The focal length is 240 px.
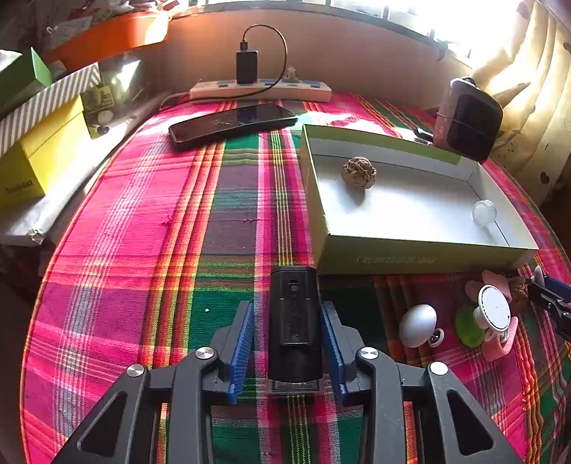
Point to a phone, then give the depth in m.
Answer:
[232,122], 0.263 m

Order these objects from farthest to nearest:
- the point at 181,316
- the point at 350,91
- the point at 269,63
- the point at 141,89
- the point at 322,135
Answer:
the point at 350,91
the point at 269,63
the point at 141,89
the point at 322,135
the point at 181,316

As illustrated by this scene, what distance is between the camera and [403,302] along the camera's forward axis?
0.439ft

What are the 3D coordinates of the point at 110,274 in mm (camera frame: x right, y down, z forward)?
(-122, 28, 130)

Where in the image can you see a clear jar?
(484, 212)

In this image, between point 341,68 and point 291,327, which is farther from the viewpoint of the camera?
point 341,68

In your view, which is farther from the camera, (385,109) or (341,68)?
(341,68)

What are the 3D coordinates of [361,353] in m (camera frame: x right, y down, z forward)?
(0.028, 0.043, 0.074)

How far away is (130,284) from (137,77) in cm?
45.8

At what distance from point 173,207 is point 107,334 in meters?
0.110

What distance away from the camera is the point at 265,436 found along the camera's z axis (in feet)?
0.264

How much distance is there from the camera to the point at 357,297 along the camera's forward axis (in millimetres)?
135

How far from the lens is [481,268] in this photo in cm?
14.4

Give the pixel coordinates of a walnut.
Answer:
(359, 172)

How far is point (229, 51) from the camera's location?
0.421m

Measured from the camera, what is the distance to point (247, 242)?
157mm

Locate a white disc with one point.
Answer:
(494, 306)

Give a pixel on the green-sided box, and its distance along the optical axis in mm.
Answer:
(420, 256), 128 mm

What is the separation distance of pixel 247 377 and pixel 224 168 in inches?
7.03

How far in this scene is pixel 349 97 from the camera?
17.36 inches

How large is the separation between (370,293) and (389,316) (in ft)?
0.063

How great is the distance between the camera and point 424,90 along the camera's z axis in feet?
1.528
